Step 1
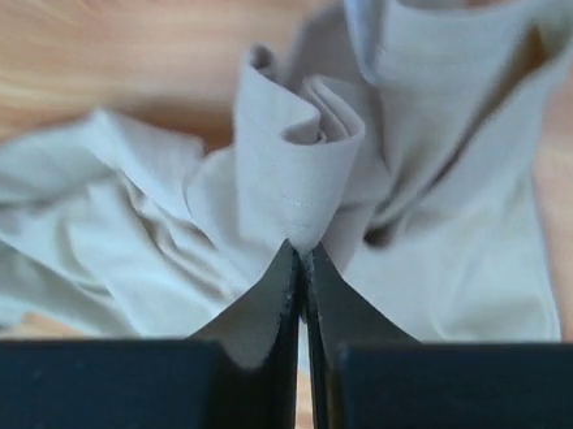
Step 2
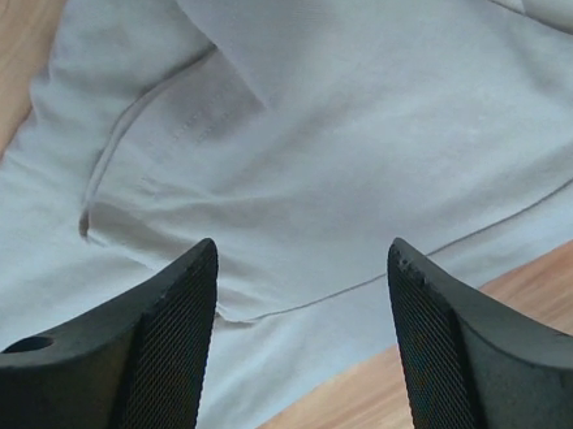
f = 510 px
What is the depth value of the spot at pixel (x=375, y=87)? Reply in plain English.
The camera is 19.5cm from the spot at pixel (x=375, y=87).

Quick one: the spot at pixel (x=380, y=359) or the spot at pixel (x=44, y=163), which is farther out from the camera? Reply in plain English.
The farther one is the spot at pixel (x=380, y=359).

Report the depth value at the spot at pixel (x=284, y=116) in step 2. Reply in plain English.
The spot at pixel (x=284, y=116) in step 2 sits about 20.5cm away.

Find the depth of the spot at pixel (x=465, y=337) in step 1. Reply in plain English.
The depth is 31.4cm.

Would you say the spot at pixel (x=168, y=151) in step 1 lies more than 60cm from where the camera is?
no

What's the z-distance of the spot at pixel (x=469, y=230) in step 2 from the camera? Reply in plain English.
Depth: 24.6cm.

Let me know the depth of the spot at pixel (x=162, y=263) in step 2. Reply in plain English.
Looks like 25.7cm.

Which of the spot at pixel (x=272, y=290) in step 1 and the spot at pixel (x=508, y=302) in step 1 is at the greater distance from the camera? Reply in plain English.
The spot at pixel (x=508, y=302) in step 1.

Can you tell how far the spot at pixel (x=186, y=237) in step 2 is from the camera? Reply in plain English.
Somewhere near 25.0cm.

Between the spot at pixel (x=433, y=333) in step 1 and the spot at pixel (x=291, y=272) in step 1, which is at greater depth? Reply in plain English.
Farther: the spot at pixel (x=433, y=333) in step 1

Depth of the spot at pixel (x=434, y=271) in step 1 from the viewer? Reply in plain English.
Its depth is about 30.3cm.

